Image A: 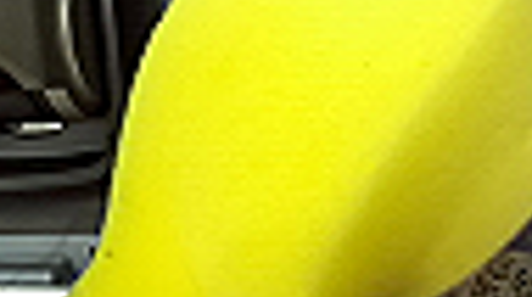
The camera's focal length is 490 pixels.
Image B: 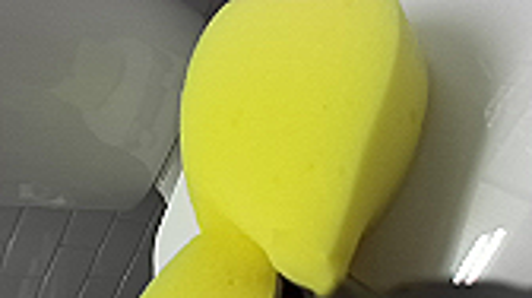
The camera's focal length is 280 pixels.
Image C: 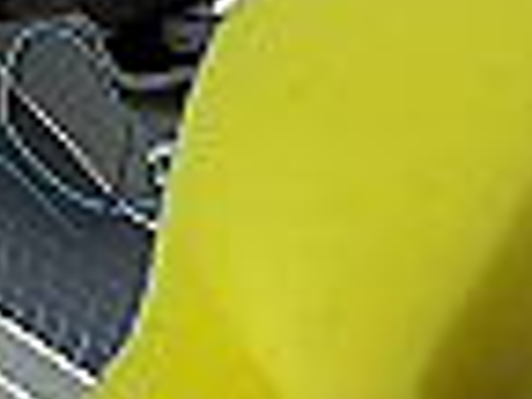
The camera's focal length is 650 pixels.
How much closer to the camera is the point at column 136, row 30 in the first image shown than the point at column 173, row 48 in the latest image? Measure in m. 0.188 m
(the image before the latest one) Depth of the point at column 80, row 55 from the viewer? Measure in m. 0.308 m
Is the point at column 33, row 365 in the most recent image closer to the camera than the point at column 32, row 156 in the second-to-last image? no
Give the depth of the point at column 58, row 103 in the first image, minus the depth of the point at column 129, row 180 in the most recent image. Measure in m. -0.277 m
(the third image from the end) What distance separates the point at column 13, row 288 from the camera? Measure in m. 0.370 m
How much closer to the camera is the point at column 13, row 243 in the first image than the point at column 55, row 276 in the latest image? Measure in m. 0.612 m
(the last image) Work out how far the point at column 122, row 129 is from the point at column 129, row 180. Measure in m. 0.050 m
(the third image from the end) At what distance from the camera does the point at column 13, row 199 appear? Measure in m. 0.400 m
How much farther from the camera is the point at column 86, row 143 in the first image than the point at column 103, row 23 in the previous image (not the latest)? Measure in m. 0.112 m
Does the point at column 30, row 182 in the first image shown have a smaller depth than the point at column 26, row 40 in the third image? yes
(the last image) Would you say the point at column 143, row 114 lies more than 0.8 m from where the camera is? no
